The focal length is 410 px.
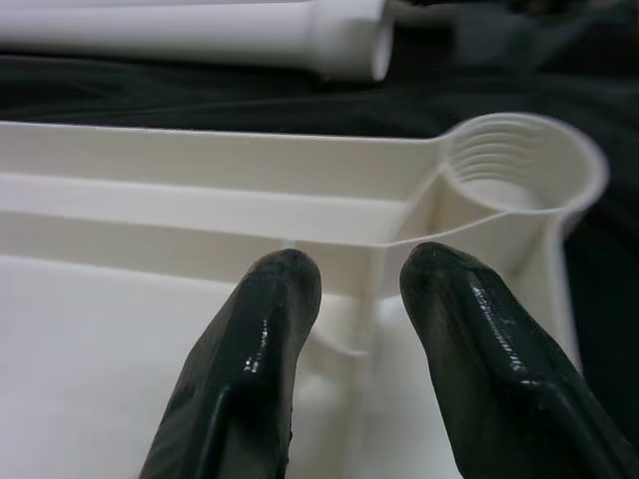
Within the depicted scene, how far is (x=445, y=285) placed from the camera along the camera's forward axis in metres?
0.07

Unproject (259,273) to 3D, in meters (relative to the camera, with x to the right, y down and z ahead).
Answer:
(-0.013, 0.007, 0.078)

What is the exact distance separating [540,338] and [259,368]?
1.73 inches

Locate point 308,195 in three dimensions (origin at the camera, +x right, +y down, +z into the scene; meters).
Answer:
(-0.008, -0.022, 0.203)

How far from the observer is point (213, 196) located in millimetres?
213

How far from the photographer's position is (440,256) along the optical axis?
0.08m

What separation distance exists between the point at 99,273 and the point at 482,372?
0.17 metres

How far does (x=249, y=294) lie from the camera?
7.1 centimetres

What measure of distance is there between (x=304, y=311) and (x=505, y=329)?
3.9 cm

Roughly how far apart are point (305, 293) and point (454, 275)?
31 millimetres

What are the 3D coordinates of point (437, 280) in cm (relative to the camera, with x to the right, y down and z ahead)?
(2.2, 0.8, 7.8)

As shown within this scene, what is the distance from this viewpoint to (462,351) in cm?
6.5

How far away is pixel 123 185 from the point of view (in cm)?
22.3

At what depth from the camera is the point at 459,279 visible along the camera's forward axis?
0.239ft

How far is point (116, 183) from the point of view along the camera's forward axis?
22.3 centimetres

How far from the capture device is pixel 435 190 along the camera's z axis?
17.2 centimetres

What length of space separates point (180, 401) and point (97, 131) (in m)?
0.20
